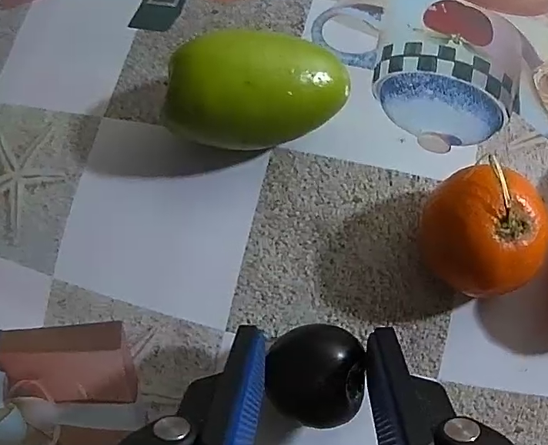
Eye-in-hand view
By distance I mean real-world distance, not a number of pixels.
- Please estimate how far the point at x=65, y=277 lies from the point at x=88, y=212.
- ~2.4 centimeters
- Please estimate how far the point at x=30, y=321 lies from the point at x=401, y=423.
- ~13.5 centimeters
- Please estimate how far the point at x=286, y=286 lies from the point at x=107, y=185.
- ~7.3 centimeters
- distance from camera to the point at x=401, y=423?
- ~8.1 centimeters
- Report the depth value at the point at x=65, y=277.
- ~15.6 centimeters
